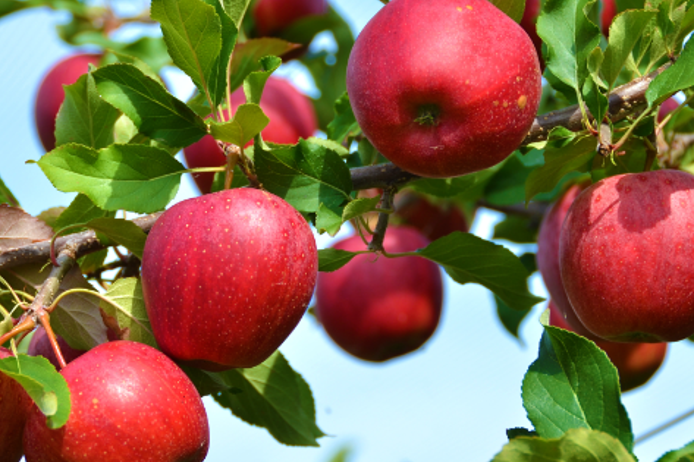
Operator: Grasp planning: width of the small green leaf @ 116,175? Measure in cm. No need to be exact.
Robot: roughly 3 centimeters
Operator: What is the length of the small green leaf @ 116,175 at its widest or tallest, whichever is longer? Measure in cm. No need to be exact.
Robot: roughly 6 centimeters
